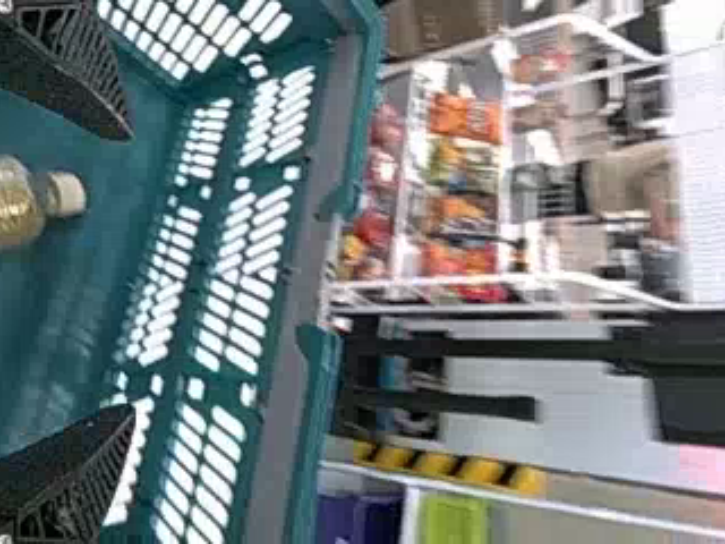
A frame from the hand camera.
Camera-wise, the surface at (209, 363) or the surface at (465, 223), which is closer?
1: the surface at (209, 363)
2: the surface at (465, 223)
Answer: 1
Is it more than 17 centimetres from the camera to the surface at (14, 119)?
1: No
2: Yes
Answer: 2
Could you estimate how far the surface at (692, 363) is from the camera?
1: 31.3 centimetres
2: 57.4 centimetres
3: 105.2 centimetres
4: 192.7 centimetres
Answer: 3
